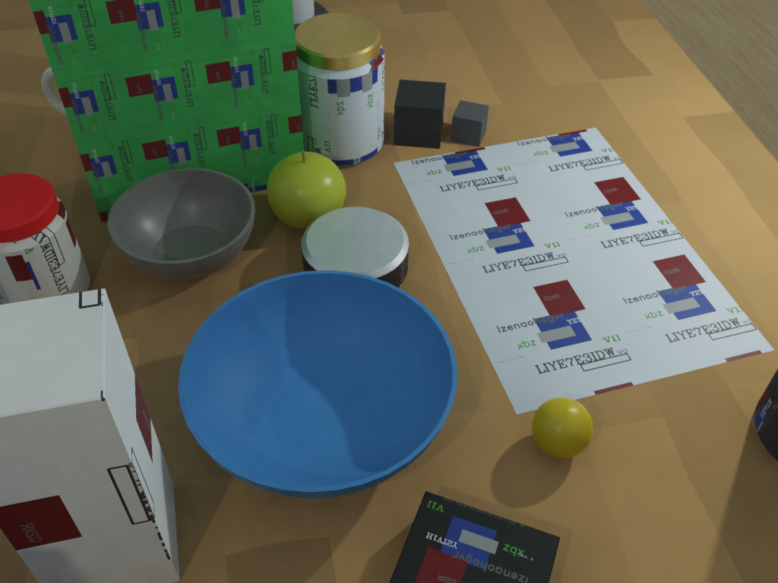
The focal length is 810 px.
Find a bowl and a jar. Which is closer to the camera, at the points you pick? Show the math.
Bowl: at (317, 383), depth ≈ 57.9 cm
Jar: at (341, 86), depth ≈ 68.9 cm
Comparison: 57.9 < 68.9
Closer: bowl
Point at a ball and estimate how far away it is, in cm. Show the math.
Pixel: (562, 427)
Edge pixels: (540, 405), (583, 448)
Size in the image = √((583 - 540)² + (448 - 405)²) = 61 px
Real size ≈ 3.8 cm
Distance = focal length · real size / size in the image = 810 · 3.8 / 61 = 50.5 cm
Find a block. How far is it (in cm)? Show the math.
Pixel: (469, 123)
Edge pixels: (465, 144), (473, 103)
Size in the image = √((473 - 465)² + (144 - 103)²) = 42 px
Real size ≈ 3.9 cm
Distance = focal length · real size / size in the image = 810 · 3.9 / 42 = 75.2 cm
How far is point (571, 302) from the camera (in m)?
0.642
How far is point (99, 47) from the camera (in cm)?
59.1
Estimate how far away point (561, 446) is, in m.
0.520
